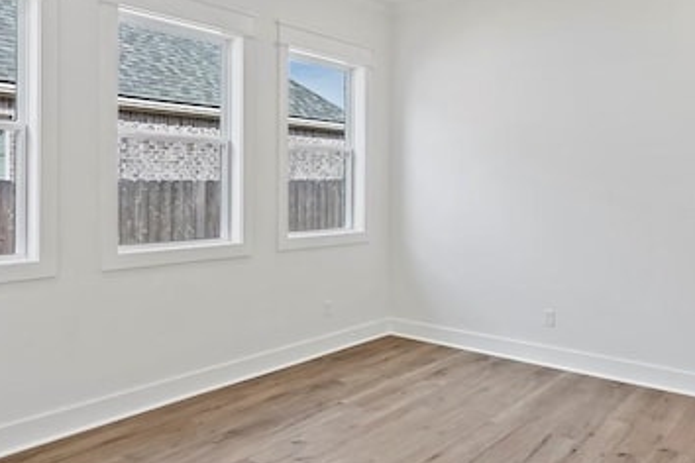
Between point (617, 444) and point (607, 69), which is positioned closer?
point (617, 444)

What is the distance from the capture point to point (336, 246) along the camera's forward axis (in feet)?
17.6

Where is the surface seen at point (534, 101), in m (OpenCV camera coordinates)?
(1.46, -1.02, 4.79)

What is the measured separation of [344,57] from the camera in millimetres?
5300

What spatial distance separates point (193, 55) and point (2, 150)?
53.2 inches

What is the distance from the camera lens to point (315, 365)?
4.98 meters

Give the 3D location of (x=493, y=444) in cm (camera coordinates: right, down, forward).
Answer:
(80, 115, 349)

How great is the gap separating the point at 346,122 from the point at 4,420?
3.29 meters

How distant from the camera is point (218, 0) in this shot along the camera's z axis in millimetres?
4333

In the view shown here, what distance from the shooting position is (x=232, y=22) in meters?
4.41

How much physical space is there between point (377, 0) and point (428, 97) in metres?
0.96

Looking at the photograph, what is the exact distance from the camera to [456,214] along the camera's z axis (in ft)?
17.6

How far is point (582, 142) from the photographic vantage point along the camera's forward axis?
14.9ft

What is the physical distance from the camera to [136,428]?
389 cm

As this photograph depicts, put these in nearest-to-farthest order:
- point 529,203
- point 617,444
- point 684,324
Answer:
point 617,444 < point 684,324 < point 529,203

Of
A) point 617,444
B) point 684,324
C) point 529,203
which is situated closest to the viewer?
point 617,444

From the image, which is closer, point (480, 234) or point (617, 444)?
point (617, 444)

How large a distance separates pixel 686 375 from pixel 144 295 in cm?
353

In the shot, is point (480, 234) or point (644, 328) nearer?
point (644, 328)

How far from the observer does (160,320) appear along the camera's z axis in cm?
421

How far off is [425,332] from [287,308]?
1.34 metres

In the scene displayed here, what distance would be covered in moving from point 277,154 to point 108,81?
1332 millimetres

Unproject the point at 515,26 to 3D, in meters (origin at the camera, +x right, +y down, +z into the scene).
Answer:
(1.33, -1.63, 4.85)
